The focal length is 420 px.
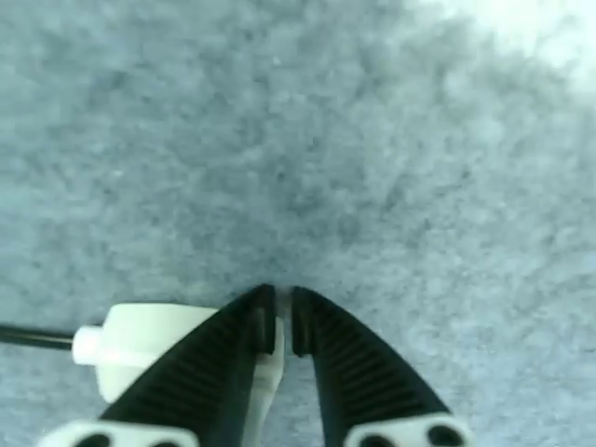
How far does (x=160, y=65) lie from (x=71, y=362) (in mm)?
105

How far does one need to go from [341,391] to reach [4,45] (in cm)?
8.7

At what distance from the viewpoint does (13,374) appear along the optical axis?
0.136 meters

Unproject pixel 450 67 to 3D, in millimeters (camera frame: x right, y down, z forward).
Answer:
(26, -28, 76)

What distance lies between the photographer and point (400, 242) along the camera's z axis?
105mm

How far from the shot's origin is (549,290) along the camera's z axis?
12.1 cm

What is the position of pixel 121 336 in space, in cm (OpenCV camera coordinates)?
(-4.7, 2.8, 10.6)

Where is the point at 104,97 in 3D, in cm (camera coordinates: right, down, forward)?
(-3.6, -2.3, 7.5)

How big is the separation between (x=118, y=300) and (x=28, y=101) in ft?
0.189

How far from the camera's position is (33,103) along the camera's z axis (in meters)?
0.075

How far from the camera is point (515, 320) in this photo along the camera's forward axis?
0.430 feet

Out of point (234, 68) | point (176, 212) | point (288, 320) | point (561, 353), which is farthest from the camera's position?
point (561, 353)

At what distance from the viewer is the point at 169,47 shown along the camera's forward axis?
0.231ft

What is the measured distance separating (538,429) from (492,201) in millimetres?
153

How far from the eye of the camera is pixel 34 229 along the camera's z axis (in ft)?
0.313

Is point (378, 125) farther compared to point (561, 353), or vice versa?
point (561, 353)

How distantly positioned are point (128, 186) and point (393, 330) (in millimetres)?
88

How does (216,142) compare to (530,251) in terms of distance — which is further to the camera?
(530,251)

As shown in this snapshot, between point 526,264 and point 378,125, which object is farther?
point 526,264

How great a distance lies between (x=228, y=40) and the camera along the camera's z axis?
2.77 inches

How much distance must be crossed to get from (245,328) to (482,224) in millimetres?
63

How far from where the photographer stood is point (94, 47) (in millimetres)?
69

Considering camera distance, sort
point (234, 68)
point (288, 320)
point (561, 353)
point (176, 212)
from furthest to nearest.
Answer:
1. point (561, 353)
2. point (288, 320)
3. point (176, 212)
4. point (234, 68)
